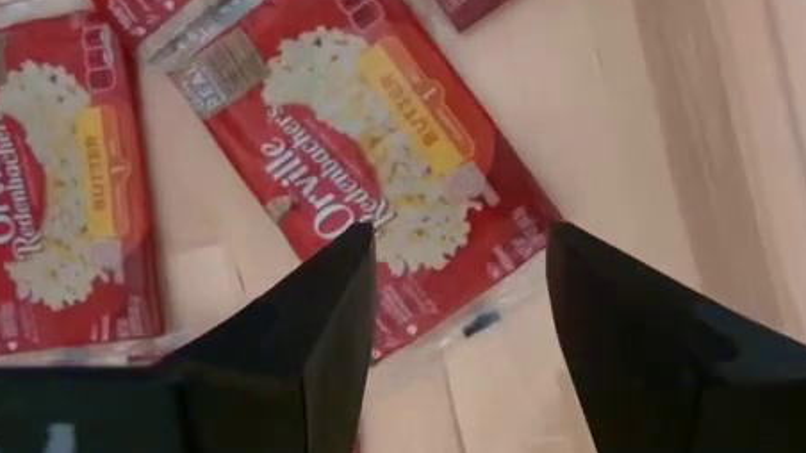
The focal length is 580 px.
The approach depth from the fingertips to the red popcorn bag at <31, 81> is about 17 cm.
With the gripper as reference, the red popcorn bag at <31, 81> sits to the left.
